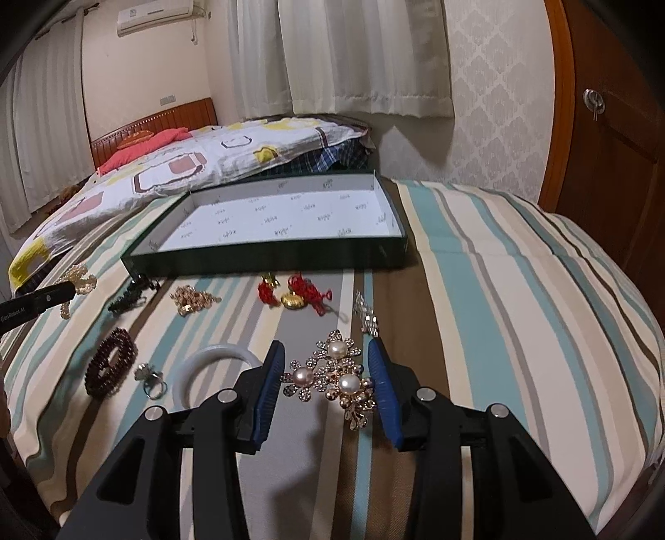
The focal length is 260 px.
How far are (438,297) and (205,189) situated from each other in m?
0.41

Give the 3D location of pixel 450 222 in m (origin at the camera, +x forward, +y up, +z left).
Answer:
(0.305, 0.084, -0.169)

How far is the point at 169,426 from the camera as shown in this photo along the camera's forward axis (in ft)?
0.20

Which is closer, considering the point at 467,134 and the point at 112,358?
the point at 112,358

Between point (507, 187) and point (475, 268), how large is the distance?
2.105ft

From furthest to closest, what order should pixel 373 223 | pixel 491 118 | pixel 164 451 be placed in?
pixel 491 118 > pixel 373 223 > pixel 164 451

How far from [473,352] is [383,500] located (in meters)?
0.12

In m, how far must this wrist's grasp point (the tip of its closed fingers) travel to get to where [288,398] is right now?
0.05

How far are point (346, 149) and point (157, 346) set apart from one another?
91.9 centimetres

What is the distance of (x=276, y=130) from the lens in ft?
2.86

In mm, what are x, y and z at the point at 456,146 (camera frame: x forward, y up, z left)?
(680, 467, -441)

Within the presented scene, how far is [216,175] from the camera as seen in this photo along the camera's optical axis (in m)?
0.69

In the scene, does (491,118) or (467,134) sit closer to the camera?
(491,118)

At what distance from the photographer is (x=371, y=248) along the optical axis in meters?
0.23

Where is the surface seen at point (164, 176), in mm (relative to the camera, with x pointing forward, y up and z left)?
(633, 341, 504)

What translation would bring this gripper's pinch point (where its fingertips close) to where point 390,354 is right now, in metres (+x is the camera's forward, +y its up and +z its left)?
(0.037, -0.012, -0.044)

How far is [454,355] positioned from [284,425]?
0.12m

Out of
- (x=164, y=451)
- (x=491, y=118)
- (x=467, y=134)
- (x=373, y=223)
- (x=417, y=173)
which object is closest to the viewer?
(x=164, y=451)

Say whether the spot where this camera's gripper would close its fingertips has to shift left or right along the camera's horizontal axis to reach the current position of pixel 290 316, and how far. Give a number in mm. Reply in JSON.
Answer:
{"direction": "left", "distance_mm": 29}

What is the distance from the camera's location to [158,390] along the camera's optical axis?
14.8 cm

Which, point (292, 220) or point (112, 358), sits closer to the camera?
point (112, 358)

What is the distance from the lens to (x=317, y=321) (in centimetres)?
19.5

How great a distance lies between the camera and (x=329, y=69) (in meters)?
0.73

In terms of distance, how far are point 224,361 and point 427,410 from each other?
14.8cm

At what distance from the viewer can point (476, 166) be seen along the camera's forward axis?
0.66 meters

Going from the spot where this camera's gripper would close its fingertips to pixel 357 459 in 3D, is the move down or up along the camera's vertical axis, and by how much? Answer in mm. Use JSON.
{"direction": "down", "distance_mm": 59}

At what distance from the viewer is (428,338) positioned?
0.566 ft
